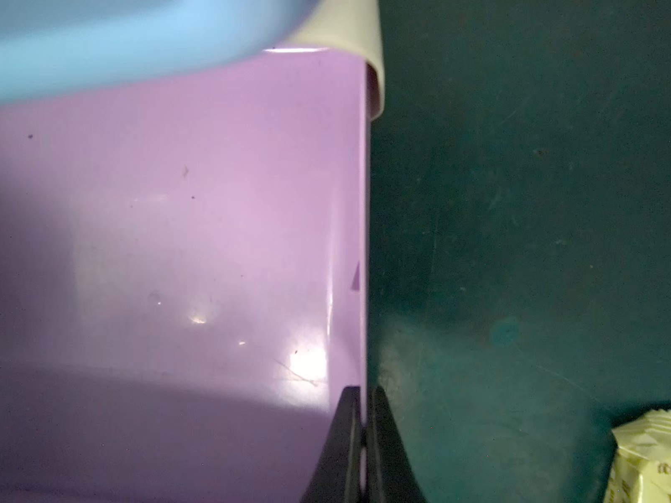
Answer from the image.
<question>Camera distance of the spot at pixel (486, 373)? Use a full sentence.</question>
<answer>By my estimate, the spot at pixel (486, 373) is 0.126 meters from the camera.</answer>
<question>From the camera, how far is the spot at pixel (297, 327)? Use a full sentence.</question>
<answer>The camera is separated from the spot at pixel (297, 327) by 0.137 meters.</answer>
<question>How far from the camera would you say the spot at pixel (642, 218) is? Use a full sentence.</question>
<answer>The scene depth at the spot at pixel (642, 218) is 0.109 meters.</answer>
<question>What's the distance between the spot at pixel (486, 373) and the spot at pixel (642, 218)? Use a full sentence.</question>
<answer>The spot at pixel (486, 373) and the spot at pixel (642, 218) sit about 0.088 meters from each other.</answer>
